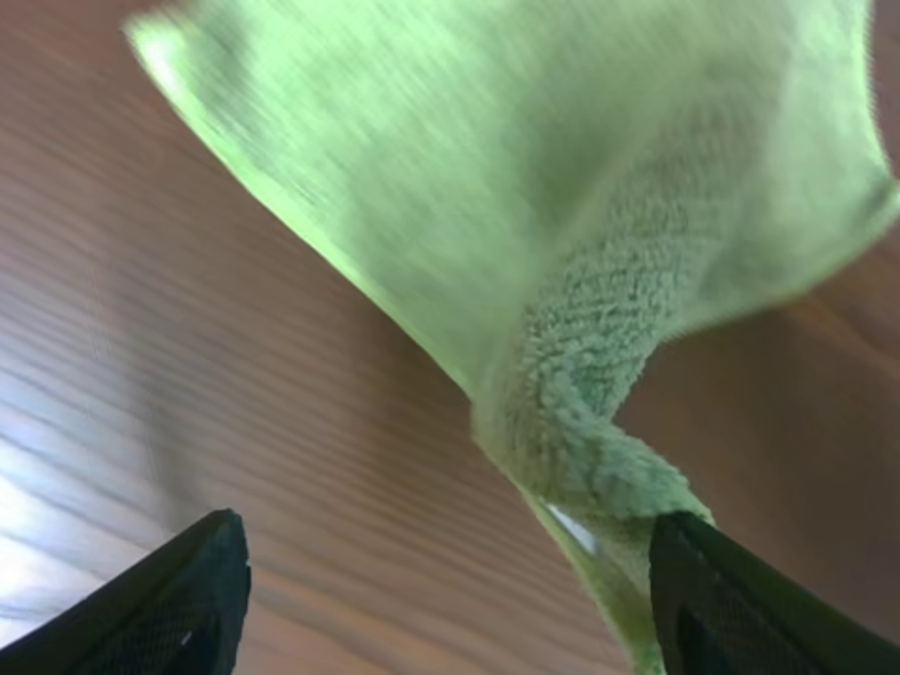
> To have my jaws aim straight at the green cloth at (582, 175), which way in my camera view: up or down?
Up
> Along the line the hand is pointing, how far ahead of the fingertips does the green cloth lie, in cm?
~14.1 centimeters
> Which side would I find the green cloth on relative to my fingers, left or right?
Right
